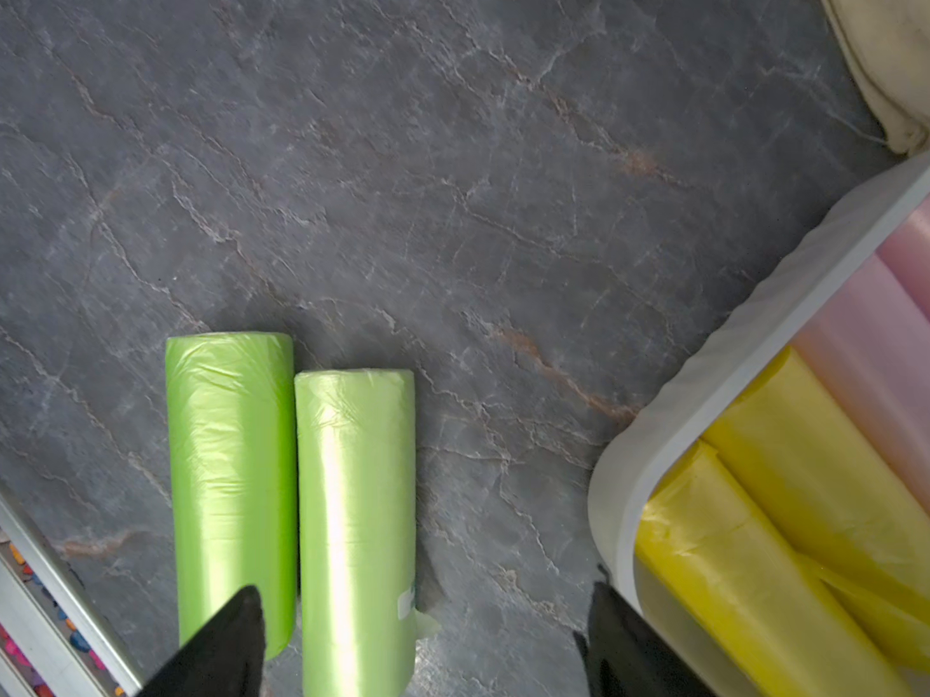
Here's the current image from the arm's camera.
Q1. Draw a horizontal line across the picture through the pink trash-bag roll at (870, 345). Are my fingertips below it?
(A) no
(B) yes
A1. B

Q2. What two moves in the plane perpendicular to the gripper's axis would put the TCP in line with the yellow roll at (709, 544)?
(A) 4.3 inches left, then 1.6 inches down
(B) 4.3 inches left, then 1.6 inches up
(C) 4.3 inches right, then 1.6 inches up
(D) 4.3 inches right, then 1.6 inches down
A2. D

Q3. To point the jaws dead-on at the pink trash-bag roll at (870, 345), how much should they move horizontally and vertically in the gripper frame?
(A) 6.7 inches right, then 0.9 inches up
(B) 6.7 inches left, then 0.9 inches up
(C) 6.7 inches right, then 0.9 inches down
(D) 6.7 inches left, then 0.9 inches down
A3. A

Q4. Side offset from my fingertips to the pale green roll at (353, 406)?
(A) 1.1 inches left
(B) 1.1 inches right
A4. A

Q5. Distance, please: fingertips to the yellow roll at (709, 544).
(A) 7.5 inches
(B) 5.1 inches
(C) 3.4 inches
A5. B

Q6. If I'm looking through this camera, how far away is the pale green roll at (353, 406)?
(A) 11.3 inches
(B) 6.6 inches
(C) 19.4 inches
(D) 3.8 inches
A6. B

